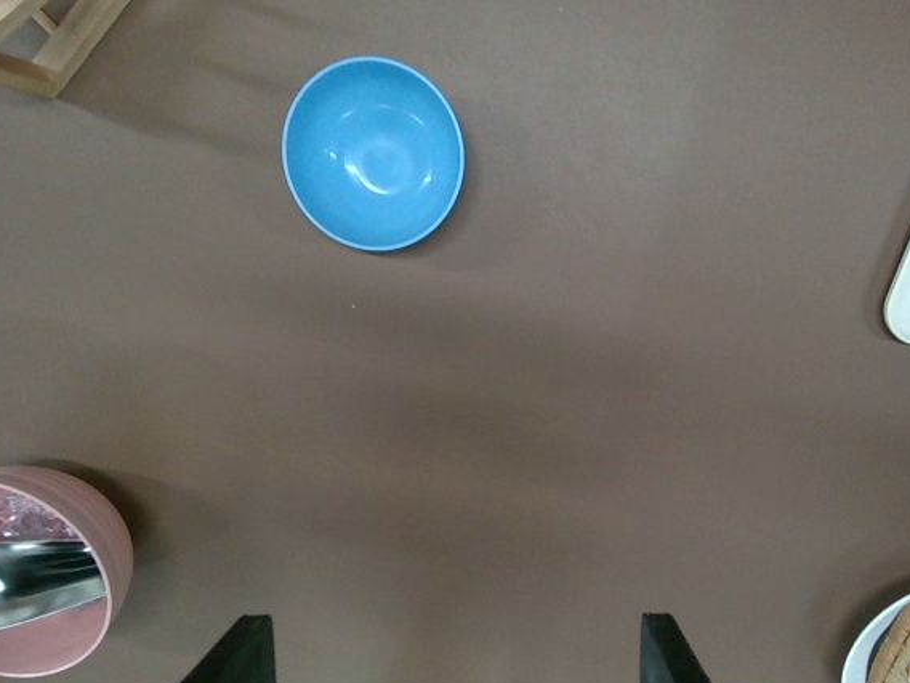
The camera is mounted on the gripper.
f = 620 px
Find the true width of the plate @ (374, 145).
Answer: About 5.2 in
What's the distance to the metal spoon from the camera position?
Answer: About 21.9 in
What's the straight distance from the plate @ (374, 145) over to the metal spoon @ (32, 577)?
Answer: About 19.3 in
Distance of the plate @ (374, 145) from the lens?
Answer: About 19.0 in
